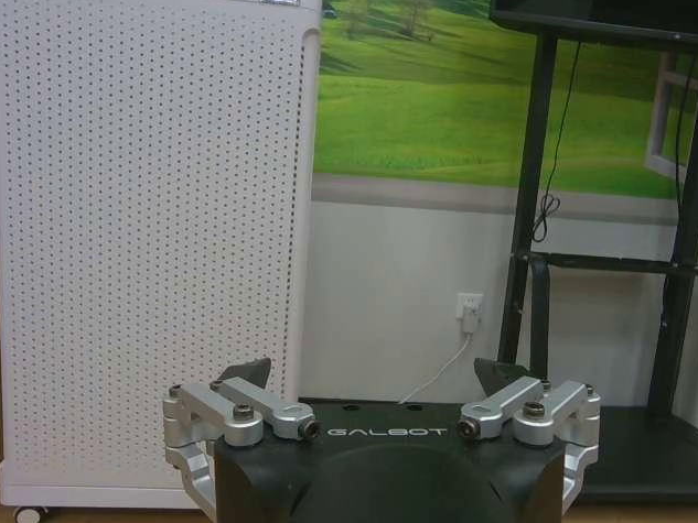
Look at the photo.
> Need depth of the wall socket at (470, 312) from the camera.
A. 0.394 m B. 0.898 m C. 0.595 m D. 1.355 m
D.
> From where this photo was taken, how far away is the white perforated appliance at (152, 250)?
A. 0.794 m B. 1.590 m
A.
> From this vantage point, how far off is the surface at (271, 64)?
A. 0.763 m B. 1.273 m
A.
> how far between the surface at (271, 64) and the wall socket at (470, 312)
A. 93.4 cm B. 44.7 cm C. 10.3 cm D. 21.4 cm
A.
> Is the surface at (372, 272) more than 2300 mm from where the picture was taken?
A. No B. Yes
A.
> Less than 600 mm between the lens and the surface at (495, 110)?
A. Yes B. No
B.
